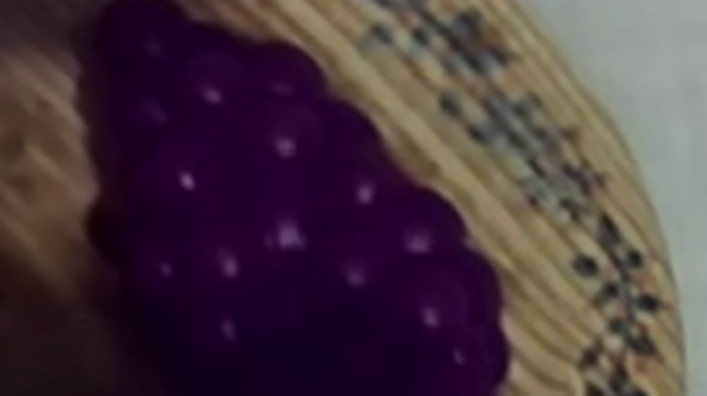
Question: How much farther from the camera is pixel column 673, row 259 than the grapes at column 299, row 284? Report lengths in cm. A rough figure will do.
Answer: 8 cm

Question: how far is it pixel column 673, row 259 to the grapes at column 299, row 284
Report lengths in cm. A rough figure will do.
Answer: 13 cm

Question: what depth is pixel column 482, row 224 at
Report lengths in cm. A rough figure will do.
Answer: 24 cm

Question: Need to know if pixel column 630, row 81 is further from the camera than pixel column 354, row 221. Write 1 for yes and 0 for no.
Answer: 1

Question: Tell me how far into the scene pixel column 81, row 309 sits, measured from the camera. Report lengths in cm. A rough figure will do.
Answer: 22 cm

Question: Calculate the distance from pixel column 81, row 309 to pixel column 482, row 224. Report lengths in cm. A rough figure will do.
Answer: 10 cm

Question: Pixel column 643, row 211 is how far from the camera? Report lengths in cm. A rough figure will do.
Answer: 24 cm

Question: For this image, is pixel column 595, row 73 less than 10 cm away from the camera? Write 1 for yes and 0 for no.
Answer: 0

